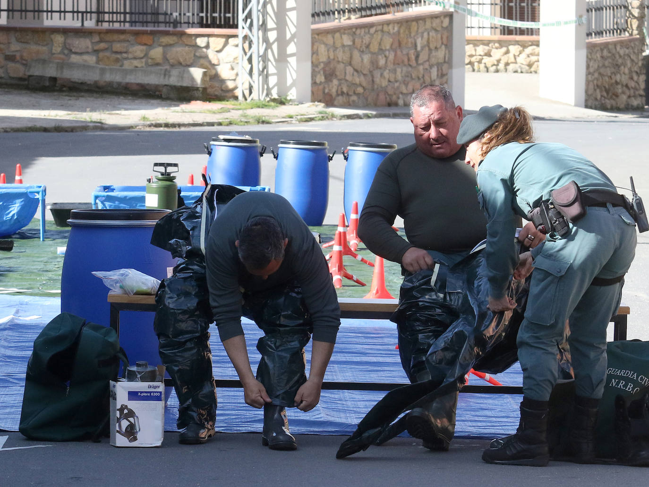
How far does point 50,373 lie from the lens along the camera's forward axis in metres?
7.50

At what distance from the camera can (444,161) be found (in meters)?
8.59

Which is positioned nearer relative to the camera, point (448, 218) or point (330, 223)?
point (448, 218)

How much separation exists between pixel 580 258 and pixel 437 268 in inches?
55.6

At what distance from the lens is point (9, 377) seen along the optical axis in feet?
31.1

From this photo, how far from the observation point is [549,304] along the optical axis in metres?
6.83

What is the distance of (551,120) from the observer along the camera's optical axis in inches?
1778

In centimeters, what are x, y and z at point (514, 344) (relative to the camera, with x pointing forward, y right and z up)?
(786, 80, -43)

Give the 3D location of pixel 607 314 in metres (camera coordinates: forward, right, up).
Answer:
(7.09, 1.08, -0.27)

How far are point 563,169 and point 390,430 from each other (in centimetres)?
129

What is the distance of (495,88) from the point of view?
55594 millimetres

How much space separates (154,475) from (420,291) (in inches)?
74.2

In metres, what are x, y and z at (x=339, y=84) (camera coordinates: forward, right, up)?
(46.25, 0.37, 3.95)

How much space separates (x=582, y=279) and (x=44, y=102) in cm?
3501

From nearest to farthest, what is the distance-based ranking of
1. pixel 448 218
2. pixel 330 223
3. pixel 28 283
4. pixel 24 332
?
1. pixel 448 218
2. pixel 24 332
3. pixel 28 283
4. pixel 330 223

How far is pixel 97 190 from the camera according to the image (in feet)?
52.2

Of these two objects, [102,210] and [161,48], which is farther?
[161,48]

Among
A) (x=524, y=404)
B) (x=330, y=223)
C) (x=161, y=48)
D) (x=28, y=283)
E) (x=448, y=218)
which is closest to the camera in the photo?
(x=524, y=404)

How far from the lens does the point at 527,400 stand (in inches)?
274

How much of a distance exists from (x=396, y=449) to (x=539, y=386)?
999mm

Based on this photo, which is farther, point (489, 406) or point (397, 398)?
point (489, 406)

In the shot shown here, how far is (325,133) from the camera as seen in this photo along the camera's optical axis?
1361 inches

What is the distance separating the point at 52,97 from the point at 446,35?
13774mm
